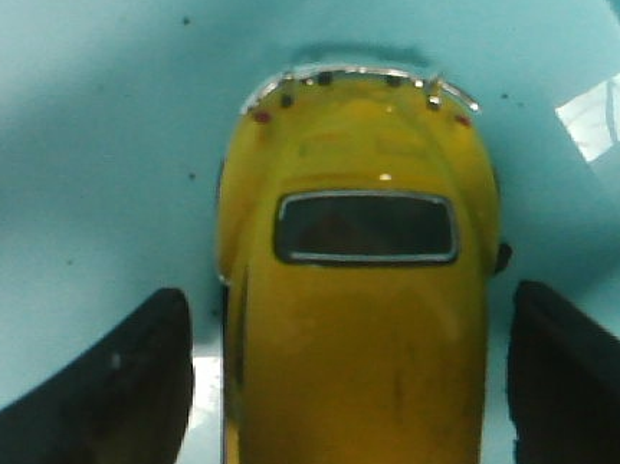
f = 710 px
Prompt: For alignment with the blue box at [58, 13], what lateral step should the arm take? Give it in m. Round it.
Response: 0.05 meters to the left

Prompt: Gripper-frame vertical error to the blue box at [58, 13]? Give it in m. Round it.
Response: 0.05 meters up

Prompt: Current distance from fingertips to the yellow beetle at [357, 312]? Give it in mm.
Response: 25 millimeters

